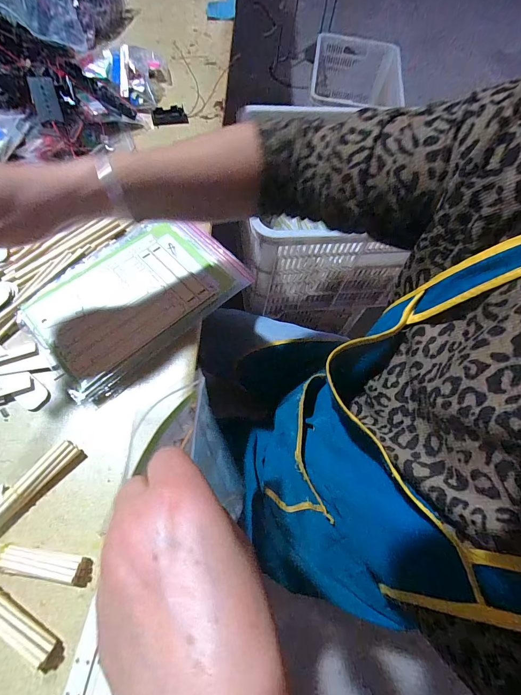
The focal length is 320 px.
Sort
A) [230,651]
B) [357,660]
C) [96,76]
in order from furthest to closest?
[357,660] → [96,76] → [230,651]

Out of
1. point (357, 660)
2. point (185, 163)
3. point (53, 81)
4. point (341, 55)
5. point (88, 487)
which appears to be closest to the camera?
point (185, 163)

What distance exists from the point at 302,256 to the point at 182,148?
1.420 feet

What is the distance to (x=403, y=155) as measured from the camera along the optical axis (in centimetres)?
24.6

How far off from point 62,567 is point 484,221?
1.390 ft

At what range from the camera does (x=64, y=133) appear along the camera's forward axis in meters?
0.46

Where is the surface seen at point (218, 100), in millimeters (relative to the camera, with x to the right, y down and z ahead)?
(-84, -477, 612)

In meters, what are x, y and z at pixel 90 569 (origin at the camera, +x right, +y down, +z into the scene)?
(-0.154, 0.200, 0.281)

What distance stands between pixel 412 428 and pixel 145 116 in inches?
25.33

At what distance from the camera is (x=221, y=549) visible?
0.14 meters

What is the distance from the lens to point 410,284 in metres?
0.29

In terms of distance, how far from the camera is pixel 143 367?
0.36 meters

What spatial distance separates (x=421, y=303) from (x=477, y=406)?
3.98 inches

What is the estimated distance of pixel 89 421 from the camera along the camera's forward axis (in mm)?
335

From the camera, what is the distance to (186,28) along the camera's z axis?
2.312 feet

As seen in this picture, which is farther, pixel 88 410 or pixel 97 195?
pixel 88 410

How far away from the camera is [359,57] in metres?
1.86

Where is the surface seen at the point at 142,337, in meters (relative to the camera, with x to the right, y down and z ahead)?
(-0.136, -0.011, 0.358)

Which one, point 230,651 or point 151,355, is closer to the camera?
point 230,651

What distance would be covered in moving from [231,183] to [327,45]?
2.04 meters

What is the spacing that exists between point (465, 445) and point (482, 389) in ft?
0.13

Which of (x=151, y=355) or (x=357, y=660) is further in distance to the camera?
(x=357, y=660)

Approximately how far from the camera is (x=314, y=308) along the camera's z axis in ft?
2.88
